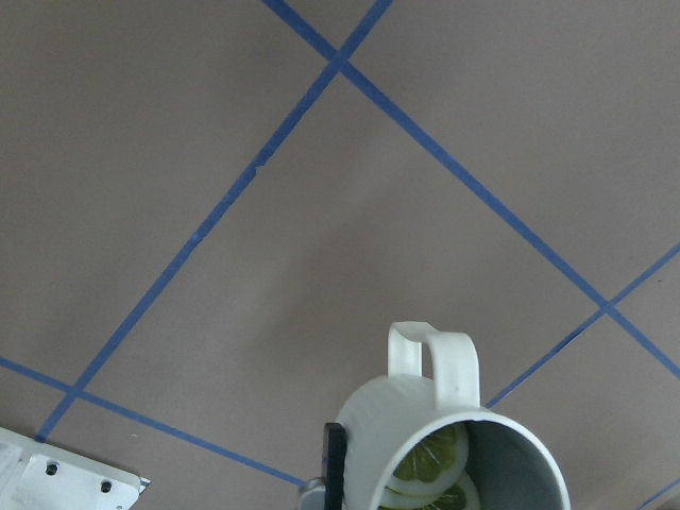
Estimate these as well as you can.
Find a lemon and give the pixel.
=> (x=430, y=469)
Depth reading at pixel (x=653, y=81) (inches)? Digits only.
=> 16.3
Point to the cup.
=> (x=404, y=424)
